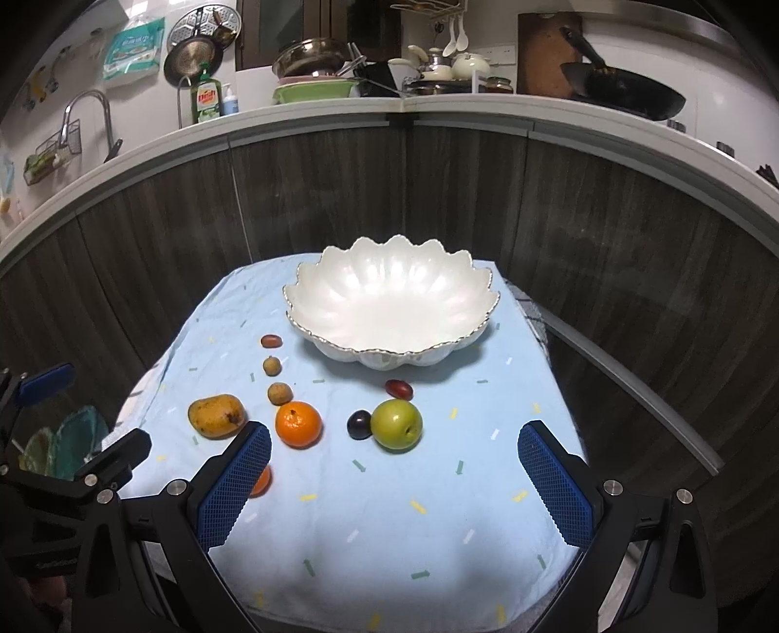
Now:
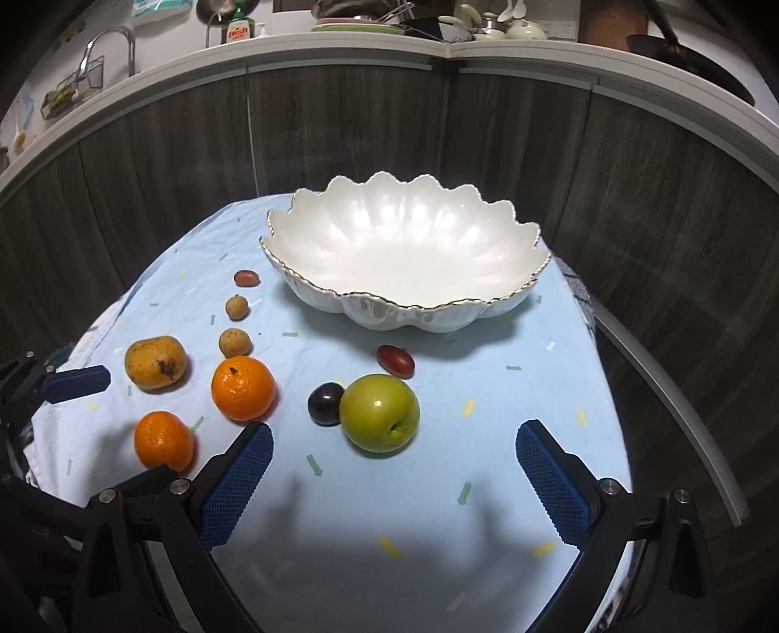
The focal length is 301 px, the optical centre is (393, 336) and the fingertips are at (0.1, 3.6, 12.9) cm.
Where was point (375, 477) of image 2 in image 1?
[400, 466]
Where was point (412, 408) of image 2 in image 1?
[417, 417]
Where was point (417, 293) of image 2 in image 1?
[407, 339]
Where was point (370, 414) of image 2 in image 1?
[392, 424]
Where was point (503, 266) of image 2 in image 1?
[465, 306]
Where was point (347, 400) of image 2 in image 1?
[376, 418]
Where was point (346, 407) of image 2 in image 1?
[376, 423]
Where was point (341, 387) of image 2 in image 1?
[367, 412]
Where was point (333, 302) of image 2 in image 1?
[353, 356]
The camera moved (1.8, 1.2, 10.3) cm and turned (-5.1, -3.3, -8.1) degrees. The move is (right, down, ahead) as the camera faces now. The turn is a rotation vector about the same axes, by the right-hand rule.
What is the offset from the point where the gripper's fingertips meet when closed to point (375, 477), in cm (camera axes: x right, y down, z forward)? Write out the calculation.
Match in image 1: (400, 466)
Lens distortion: small
Without the rotation = (400, 466) rotated by (5.1, 3.3, 8.1) degrees = (401, 436)
Parallax in y = 436 − 477 = -41 px
Pixels from centre = 436 − 336 = 100 px
Depth = (focal length × move down − pixels from centre × move ahead) / parallax = (301 × 1.2 − 100 × 10.3) / (-41) = (361.2 − 1030) / (-41) = -668.8 / (-41) = 16.3 cm
Right of the camera ≈ -1.1 cm
Down from the camera ≈ 8.3 cm
Offset = (right, down, depth) − fingertips = (-1.1, 8.3, 16.3) − (0.1, 3.6, 12.9) = (-1.2, 4.7, 3.4) cm
Between the fingers? no
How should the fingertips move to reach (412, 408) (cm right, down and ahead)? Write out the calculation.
Match in image 1: (417, 417)
Lens distortion: too large to triangulate
Depth ≈ 16.9 cm
Right of the camera ≈ 1.1 cm
Down from the camera ≈ 4.2 cm
Offset = (right, down, depth) − fingertips = (1.1, 4.2, 16.9) − (0.1, 3.6, 12.9) = (1.0, 0.6, 4.0) cm
Between the fingers? no
